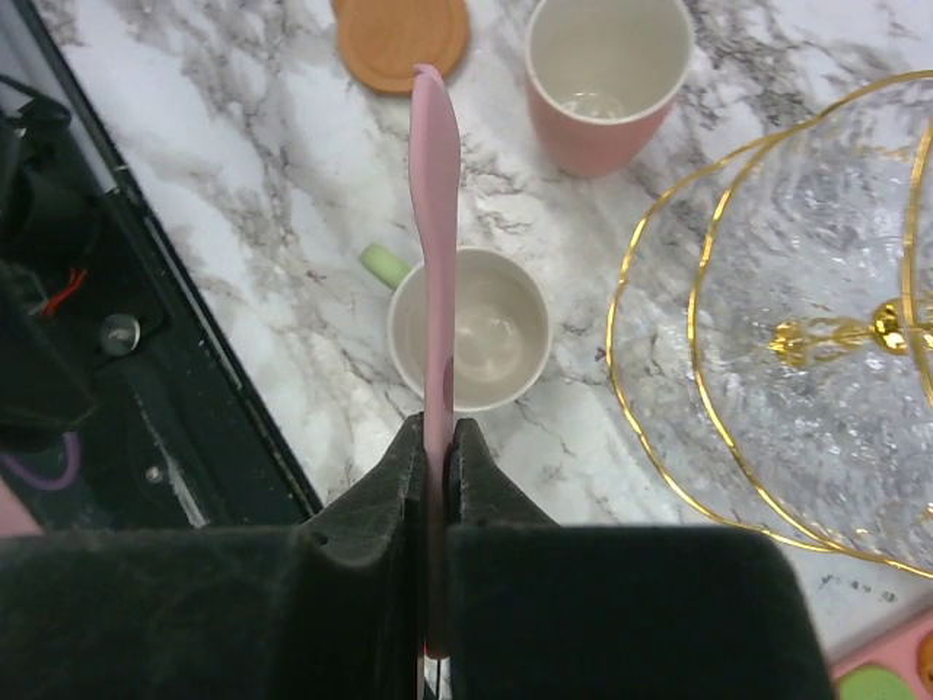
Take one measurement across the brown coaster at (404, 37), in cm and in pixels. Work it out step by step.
Physical size ≈ 8.8 cm
Edge pixels: (338, 48), (467, 48)
Size in the image = 467 - 338 = 129 px
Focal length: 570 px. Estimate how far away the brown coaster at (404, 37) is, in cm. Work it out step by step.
Depth = focal length · physical size / size in the image = 570 · 8.8 / 129 = 38.9 cm
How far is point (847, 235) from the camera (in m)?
0.33
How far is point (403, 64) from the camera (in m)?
0.38
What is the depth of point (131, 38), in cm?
41.9
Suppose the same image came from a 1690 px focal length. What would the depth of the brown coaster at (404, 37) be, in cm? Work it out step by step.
Depth = focal length · physical size / size in the image = 1690 · 8.8 / 129 = 115.3 cm
